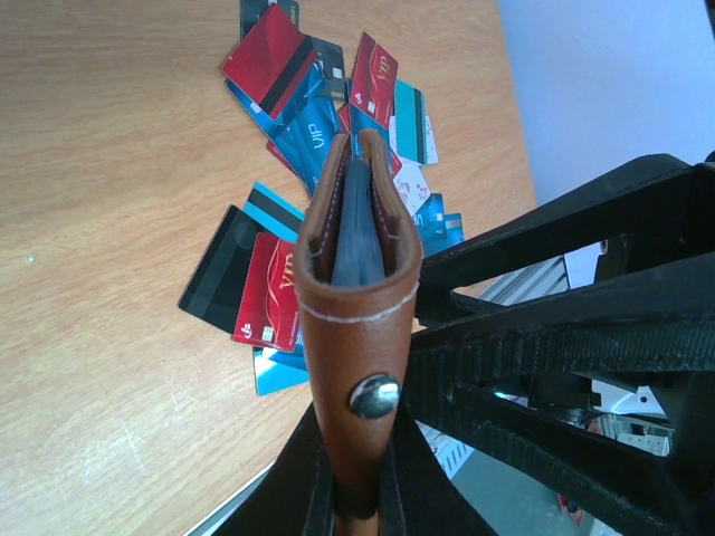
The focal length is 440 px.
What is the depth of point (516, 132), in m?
0.647
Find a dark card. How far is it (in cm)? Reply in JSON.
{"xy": [215, 289], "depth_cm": 31.1}
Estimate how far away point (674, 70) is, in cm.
55.4
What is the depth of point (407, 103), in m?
0.468
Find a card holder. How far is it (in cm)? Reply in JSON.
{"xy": [359, 248], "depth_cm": 6.5}
